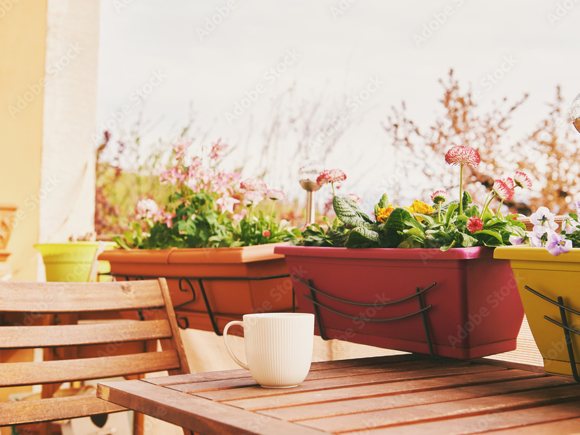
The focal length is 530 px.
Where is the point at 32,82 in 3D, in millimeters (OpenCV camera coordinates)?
(-1365, -717, 2838)

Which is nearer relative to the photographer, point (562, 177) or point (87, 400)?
point (87, 400)

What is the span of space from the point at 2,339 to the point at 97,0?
246 cm

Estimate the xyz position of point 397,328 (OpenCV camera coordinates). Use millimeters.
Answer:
(191, 197, 937)

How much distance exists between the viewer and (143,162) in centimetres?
371

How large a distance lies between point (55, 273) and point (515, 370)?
5.32 feet

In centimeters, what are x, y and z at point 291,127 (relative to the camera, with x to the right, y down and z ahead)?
(1, -63, 368)

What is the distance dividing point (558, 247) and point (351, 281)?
411 mm

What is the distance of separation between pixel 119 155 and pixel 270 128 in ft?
3.69

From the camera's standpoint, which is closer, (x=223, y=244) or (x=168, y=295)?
(x=168, y=295)

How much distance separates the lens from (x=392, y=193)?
10.1ft

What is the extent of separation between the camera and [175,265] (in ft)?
4.98

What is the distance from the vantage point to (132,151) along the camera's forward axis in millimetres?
3836

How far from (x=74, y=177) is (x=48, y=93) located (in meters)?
0.45

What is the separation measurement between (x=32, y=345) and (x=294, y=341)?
2.08ft

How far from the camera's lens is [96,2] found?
2946mm

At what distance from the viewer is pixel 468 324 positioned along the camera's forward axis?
829 millimetres

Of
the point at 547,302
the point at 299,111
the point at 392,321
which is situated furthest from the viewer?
the point at 299,111

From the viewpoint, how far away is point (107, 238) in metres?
2.69

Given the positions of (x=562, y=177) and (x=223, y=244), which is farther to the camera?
(x=562, y=177)

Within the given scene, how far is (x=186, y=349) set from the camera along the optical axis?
2003mm

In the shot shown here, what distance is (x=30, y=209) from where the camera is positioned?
2779 mm

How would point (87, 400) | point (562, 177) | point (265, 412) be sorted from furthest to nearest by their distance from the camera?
point (562, 177), point (87, 400), point (265, 412)
